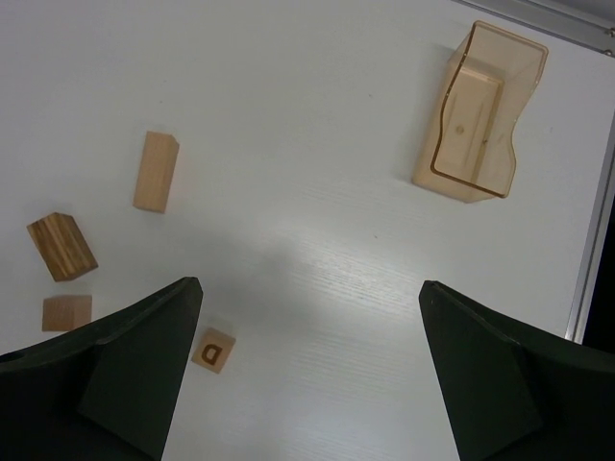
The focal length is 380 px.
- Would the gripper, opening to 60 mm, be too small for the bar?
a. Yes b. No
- b
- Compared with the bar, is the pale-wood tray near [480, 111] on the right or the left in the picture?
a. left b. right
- b
